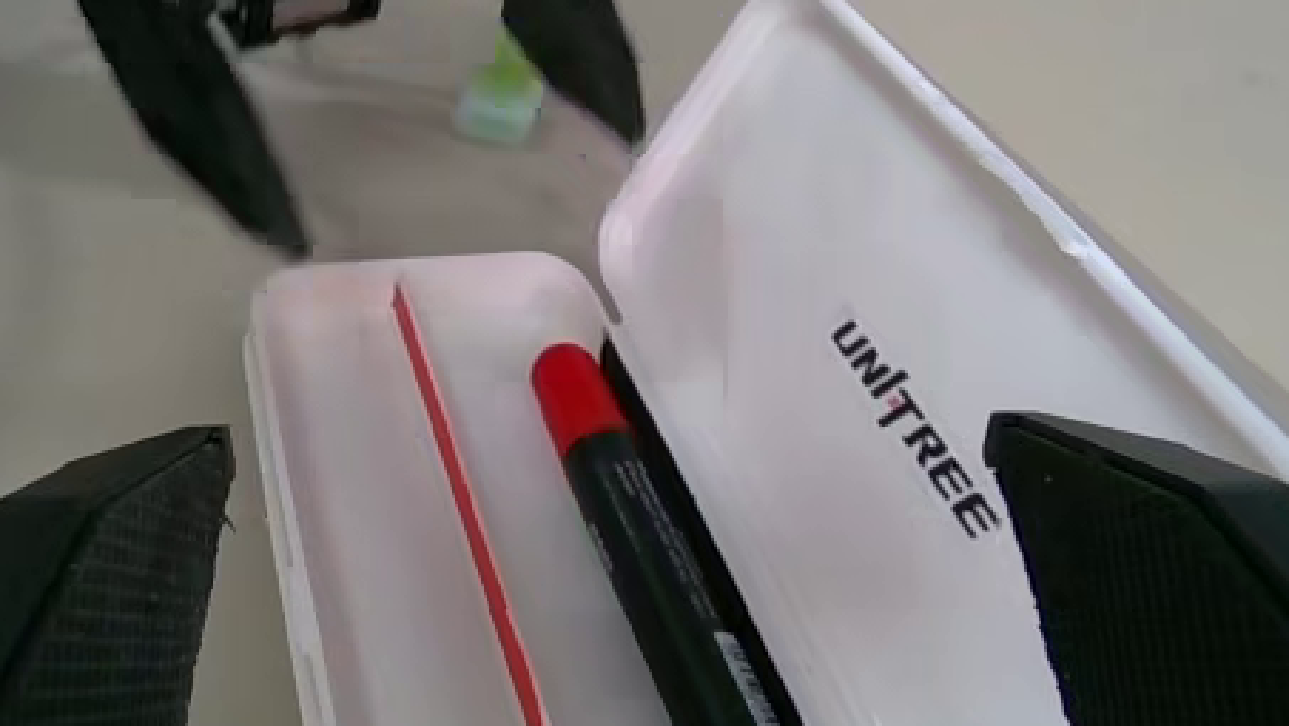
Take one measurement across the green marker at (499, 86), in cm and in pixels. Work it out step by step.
Actual span ≈ 2.4 cm
Endpoints: (474, 74), (538, 106)
Span in the image = √((538 - 474)² + (106 - 74)²) = 72 px
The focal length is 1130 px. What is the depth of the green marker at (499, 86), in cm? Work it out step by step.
Depth = focal length · actual span / span in the image = 1130 · 2.4 / 72 = 37.7 cm
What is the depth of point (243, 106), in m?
0.21
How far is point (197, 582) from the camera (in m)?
0.09
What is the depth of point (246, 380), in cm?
27.2
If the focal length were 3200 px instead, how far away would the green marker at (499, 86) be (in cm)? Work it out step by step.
Depth = focal length · actual span / span in the image = 3200 · 2.4 / 72 = 106.7 cm
